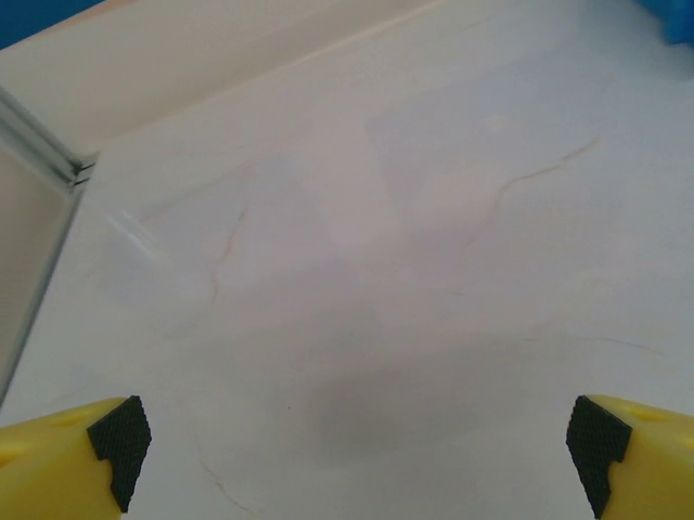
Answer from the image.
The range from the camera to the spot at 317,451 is 22.6 cm.
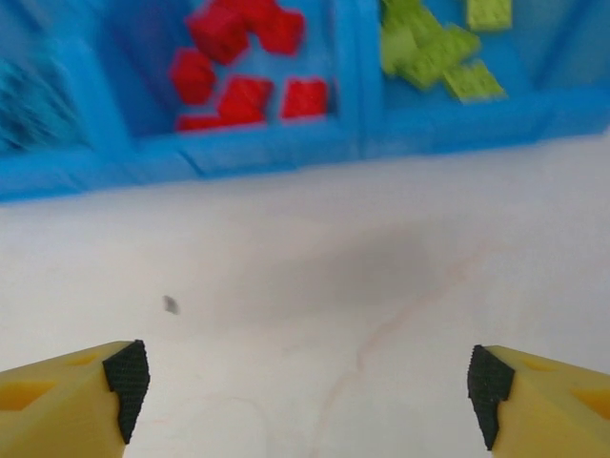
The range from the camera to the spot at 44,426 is 6.1 cm.
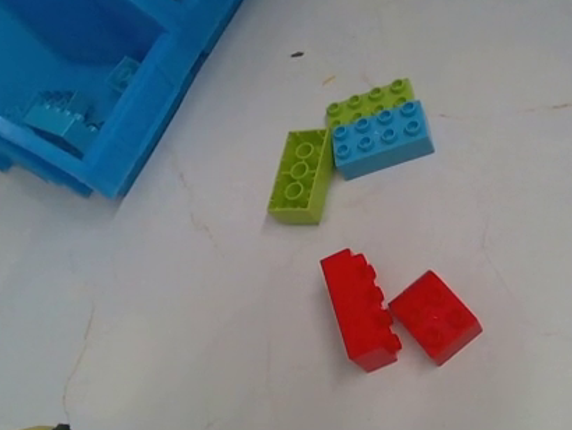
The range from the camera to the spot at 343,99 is 41.5 cm.
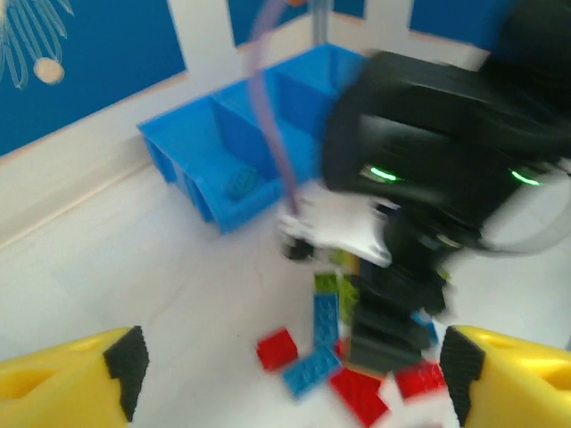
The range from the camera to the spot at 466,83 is 16.6 cm.
